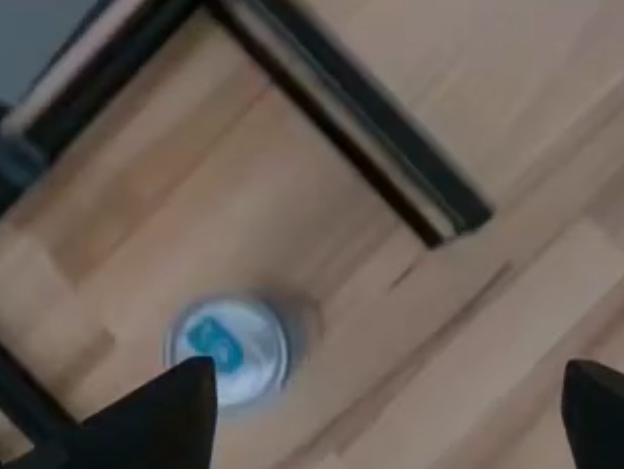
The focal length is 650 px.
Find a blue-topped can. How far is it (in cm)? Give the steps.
Location: (230, 329)
Edge pixels: (186, 310), (282, 386)
Size in the image = √((282 - 186)² + (386 - 310)²) = 122 px
Physical size ≈ 5.0 cm
Distance = focal length × physical size / size in the image = 650 × 5.0 / 122 = 26.6 cm
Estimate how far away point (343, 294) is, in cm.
39.2
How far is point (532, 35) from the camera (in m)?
0.240
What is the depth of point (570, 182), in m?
0.383
